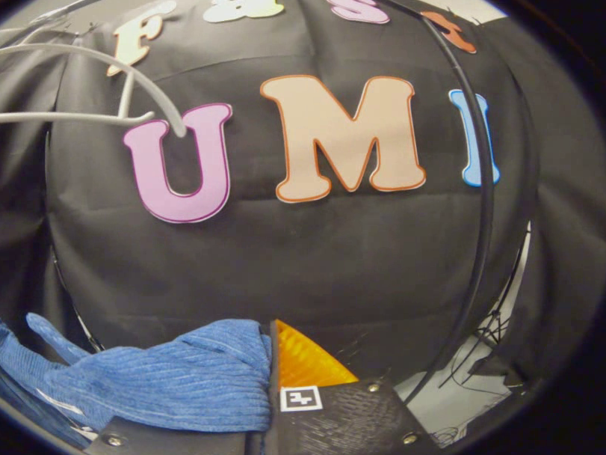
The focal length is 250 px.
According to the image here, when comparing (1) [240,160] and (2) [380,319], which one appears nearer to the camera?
(1) [240,160]

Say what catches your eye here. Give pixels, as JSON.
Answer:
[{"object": "dark rail", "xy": [486, 211]}, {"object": "white hanger", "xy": [81, 118]}, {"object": "blue garment", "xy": [185, 391]}]

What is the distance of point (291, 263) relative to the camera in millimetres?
521

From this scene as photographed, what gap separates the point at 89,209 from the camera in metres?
0.443

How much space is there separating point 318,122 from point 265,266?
1.204 feet

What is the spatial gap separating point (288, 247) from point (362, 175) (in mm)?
237

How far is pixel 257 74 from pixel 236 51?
10.6 cm

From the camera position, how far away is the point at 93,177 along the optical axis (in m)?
0.434

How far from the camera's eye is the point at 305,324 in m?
0.552

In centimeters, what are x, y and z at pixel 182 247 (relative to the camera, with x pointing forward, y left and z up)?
(50.1, 27.7, -5.4)

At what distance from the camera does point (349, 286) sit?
53.8cm

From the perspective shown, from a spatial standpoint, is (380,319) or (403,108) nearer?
(403,108)

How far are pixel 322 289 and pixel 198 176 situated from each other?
404mm

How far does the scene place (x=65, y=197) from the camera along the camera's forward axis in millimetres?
403

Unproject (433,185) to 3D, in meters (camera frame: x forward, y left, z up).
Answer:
(0.508, -0.319, 0.111)

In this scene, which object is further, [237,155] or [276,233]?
[276,233]

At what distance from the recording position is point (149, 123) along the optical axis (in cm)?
43.2

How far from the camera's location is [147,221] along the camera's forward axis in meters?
0.484
